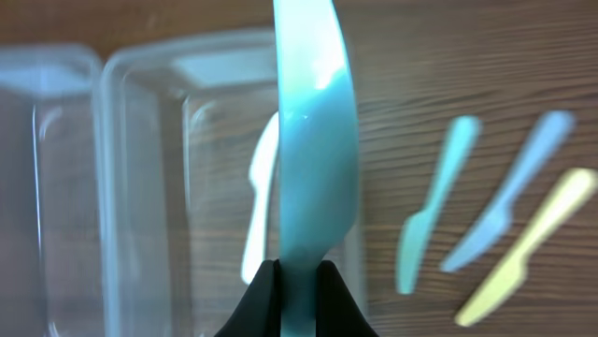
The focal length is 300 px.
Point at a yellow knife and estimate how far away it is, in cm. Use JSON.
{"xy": [574, 188], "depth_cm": 26.5}
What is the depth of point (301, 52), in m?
0.073
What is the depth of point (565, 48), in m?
0.266
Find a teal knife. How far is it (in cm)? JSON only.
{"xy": [319, 157], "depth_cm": 7.8}
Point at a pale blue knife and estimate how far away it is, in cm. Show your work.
Pixel: (553, 127)
Endpoints: (461, 266), (565, 111)
Apparent size = sqrt((565 - 461)^2 + (266 - 111)^2) = 187 px
Real size: about 16.6 cm
Distance = focal length * real size / apparent size = 300 * 16.6 / 187 = 26.6 cm
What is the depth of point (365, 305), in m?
0.294
